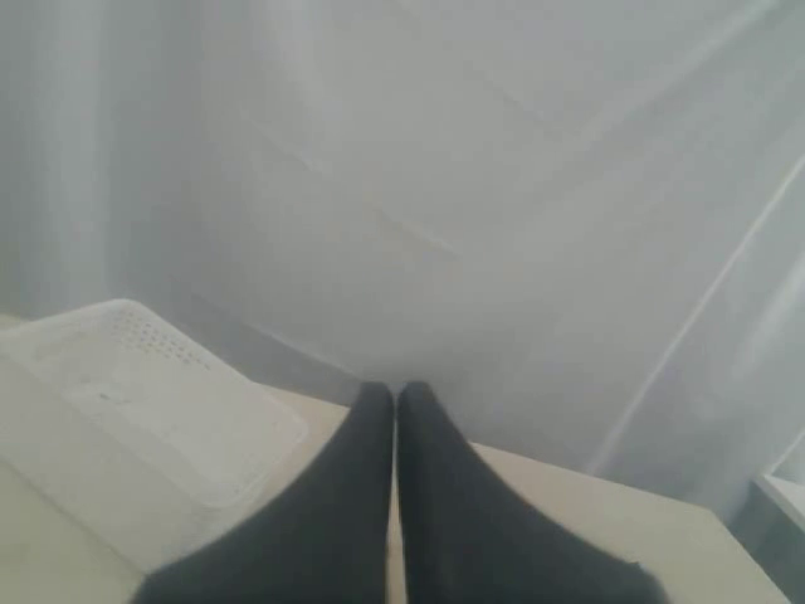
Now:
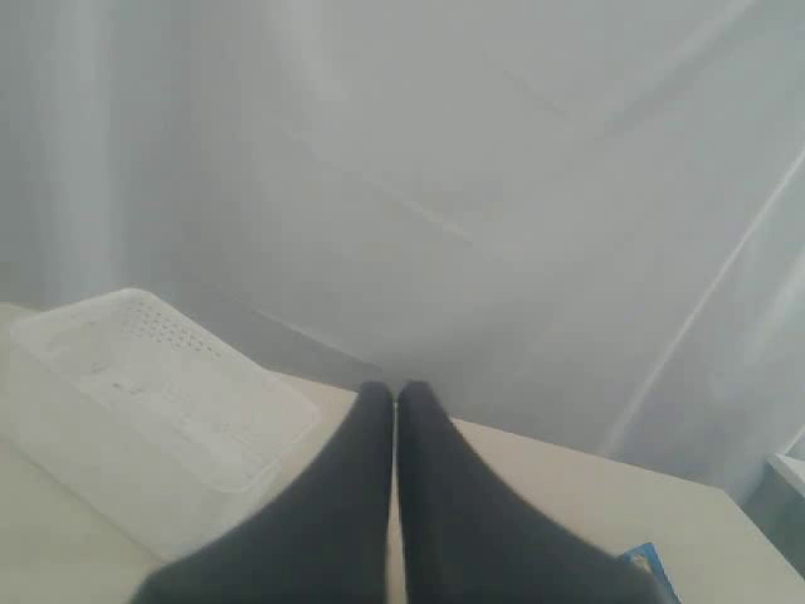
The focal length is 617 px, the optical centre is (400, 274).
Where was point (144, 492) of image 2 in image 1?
[128, 505]
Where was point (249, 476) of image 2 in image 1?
[236, 490]
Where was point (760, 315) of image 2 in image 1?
[747, 335]
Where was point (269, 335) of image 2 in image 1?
[259, 348]
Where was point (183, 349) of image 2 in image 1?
[171, 360]
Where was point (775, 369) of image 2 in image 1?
[762, 389]
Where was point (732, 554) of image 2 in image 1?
[719, 575]
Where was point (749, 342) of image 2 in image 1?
[736, 363]
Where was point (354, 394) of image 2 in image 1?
[345, 406]
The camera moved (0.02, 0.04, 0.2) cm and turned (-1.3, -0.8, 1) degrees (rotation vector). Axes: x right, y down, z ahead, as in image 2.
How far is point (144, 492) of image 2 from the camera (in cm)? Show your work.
Match in image 1: (128, 505)
Lens distortion: small
With the camera's turn undone = (128, 505) rotated by (1.3, 0.8, -1) degrees = (144, 492)
Shift in x = 144 - 144 = 0 px, too small to triangulate
Depth by eye: about 45.4 cm
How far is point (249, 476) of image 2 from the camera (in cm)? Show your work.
Match in image 1: (236, 490)
Lens distortion: small
With the camera's turn undone = (236, 490) rotated by (1.3, 0.8, -1) degrees = (250, 476)
Shift in x = 250 - 249 = 1 px, too small to triangulate
Depth by eye: about 58.5 cm
